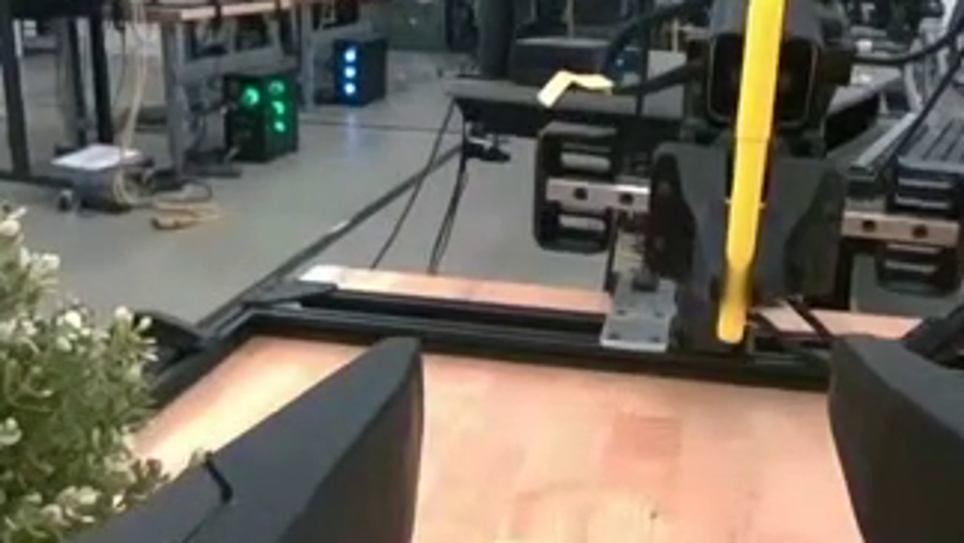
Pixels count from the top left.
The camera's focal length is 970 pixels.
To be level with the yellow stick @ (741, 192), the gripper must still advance 23 cm.
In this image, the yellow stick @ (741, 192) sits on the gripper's right.
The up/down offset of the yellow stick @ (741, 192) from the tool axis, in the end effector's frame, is 5 cm down.
